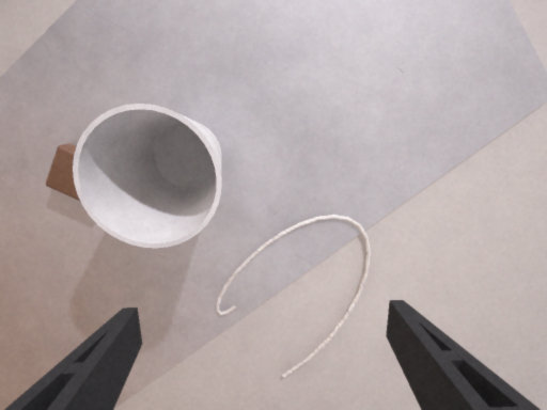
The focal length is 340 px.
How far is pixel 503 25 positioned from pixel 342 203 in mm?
188

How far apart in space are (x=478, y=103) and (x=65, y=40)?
336mm

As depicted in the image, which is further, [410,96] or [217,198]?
[410,96]

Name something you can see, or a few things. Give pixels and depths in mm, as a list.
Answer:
- cup (149, 174): 273 mm

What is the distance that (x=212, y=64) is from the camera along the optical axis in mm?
271

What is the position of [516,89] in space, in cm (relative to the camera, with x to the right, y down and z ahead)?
(20.1, -9.6, 28.0)

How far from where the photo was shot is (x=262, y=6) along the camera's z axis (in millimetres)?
260

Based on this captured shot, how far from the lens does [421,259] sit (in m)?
0.33

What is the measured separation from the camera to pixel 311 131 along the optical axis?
287mm

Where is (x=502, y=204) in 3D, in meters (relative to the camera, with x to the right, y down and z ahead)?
(0.210, 0.000, 0.310)

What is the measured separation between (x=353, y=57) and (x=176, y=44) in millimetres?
140

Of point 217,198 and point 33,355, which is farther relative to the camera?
point 33,355

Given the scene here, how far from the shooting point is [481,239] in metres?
0.32

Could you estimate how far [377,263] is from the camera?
32.5 cm

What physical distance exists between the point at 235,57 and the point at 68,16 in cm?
13.0

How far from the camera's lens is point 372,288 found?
333 millimetres

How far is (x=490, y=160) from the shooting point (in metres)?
0.30

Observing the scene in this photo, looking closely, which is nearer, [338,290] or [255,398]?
[338,290]
